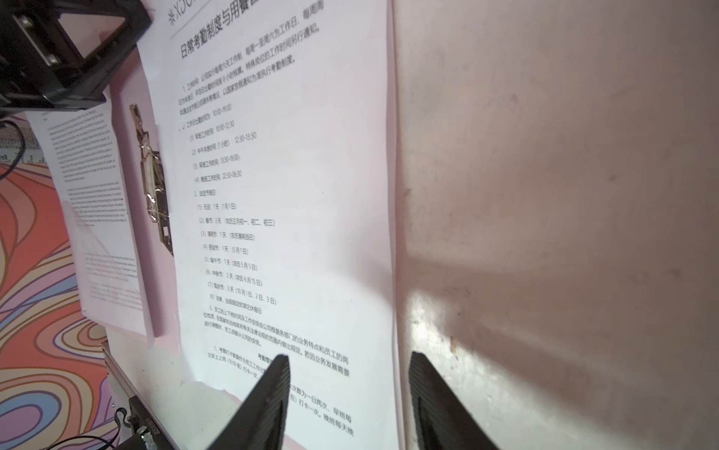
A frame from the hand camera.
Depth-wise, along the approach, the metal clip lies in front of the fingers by 17.0 centimeters.
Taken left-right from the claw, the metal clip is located 17.5 centimeters left.
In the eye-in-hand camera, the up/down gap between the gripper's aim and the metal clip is 2.2 centimeters up.
